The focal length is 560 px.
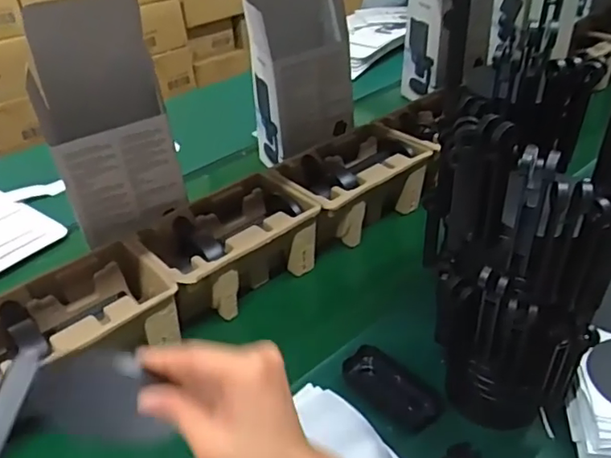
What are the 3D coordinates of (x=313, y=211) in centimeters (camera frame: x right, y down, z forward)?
(1.1, -2.3, 74.7)

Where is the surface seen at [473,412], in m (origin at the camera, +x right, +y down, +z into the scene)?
(0.173, 0.188, 0.575)

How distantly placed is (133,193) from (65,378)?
0.253m

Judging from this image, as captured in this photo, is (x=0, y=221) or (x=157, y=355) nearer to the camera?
(x=157, y=355)

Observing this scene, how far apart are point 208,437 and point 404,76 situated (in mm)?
1092

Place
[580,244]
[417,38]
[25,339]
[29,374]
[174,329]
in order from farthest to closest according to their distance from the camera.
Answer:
1. [417,38]
2. [174,329]
3. [25,339]
4. [580,244]
5. [29,374]

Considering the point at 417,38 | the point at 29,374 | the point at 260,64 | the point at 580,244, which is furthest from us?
the point at 417,38

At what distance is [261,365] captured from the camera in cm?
32.7

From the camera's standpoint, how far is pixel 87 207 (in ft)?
2.369

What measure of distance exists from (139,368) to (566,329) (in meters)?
0.335

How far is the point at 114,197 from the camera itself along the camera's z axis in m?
0.739

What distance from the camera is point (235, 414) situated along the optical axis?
32.7 cm

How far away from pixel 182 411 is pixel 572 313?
31.2 cm

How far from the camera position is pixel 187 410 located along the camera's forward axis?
1.127 feet

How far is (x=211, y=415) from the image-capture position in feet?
1.104

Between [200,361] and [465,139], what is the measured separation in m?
0.262

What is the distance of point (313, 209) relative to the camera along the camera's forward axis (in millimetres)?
749

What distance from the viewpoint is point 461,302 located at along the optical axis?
1.589 ft

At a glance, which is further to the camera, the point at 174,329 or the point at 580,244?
the point at 174,329

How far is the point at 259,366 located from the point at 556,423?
39.0 centimetres

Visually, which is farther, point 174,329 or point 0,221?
point 0,221

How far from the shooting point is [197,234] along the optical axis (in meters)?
0.737

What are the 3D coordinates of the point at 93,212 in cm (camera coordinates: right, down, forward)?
(-27.6, -2.1, 73.0)
